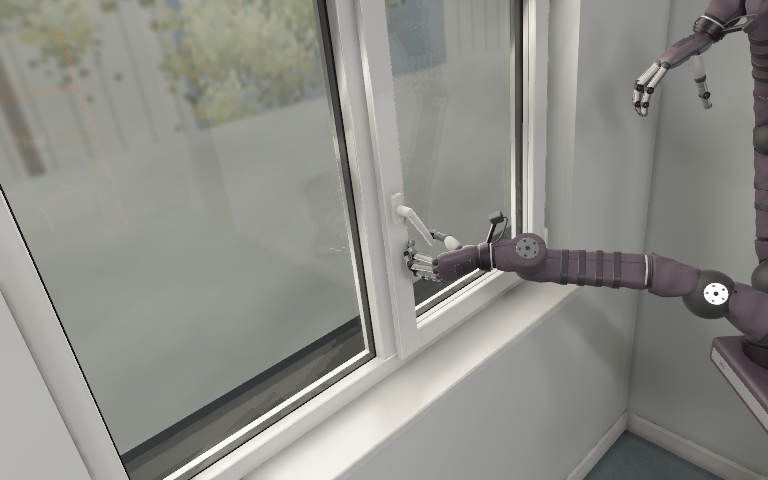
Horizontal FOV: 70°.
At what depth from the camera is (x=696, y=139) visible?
1.79 meters

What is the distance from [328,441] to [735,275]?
149.8cm

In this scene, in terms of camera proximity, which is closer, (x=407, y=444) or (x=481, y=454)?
(x=407, y=444)

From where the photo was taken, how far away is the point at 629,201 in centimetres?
187.9

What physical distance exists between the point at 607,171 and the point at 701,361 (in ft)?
2.98

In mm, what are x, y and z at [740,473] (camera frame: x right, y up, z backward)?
(1364, -893, -2110)

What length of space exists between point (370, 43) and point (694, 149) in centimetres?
129.7

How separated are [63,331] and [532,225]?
1.22 meters

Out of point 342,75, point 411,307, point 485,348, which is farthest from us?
point 485,348

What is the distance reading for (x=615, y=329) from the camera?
209.7 centimetres

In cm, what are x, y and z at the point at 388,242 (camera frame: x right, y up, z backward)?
(1.0, -0.6, -122.2)

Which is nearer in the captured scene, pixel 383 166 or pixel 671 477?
pixel 383 166

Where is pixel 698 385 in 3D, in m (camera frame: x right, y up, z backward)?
(1.208, -0.559, -2.118)

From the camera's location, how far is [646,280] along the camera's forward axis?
3.657 feet

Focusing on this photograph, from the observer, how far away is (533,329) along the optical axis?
152.4cm

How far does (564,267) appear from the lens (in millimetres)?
1168

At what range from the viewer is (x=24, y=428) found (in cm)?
74.3

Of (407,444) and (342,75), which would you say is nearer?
(342,75)

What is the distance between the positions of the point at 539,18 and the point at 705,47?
0.40 m

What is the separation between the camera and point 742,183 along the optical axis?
1.74 metres

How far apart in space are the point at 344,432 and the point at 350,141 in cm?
63.6

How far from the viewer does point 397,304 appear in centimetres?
129.4

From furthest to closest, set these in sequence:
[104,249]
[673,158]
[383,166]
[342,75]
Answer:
[104,249] > [673,158] > [383,166] > [342,75]
